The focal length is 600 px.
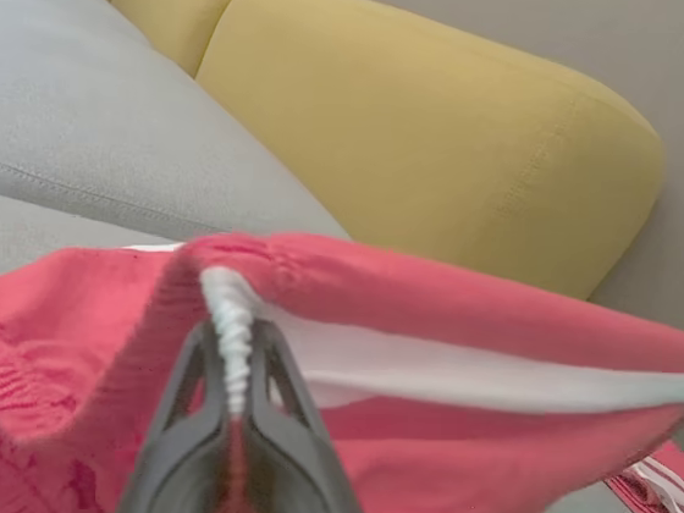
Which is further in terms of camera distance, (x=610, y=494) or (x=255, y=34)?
(x=255, y=34)

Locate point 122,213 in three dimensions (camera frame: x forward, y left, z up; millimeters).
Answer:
(585, 221, 45)

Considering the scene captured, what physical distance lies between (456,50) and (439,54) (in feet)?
0.082

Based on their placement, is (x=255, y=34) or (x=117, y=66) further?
(x=255, y=34)

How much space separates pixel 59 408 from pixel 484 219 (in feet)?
2.381

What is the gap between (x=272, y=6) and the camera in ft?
4.618

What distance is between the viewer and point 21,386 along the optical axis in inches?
6.24

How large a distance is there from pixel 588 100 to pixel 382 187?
0.291m

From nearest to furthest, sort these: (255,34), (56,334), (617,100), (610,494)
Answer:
(56,334) → (610,494) → (617,100) → (255,34)

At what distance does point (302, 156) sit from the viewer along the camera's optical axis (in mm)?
1142

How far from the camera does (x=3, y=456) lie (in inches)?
6.57

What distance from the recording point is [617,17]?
1.099 m

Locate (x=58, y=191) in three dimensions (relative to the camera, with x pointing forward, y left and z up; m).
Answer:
(0.542, 0.271, 0.064)

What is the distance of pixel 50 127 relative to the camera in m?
0.592

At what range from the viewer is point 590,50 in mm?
1122

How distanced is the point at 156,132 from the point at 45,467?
0.623m

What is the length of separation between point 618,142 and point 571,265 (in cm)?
17.7

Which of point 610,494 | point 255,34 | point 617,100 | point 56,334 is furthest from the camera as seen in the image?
point 255,34

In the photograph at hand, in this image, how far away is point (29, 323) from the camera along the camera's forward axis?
0.190 m

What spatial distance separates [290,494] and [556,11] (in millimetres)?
1279

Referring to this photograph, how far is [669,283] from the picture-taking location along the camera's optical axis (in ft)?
3.065

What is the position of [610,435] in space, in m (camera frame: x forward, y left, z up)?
(0.195, -0.081, -0.055)

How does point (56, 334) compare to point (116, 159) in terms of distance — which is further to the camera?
point (116, 159)
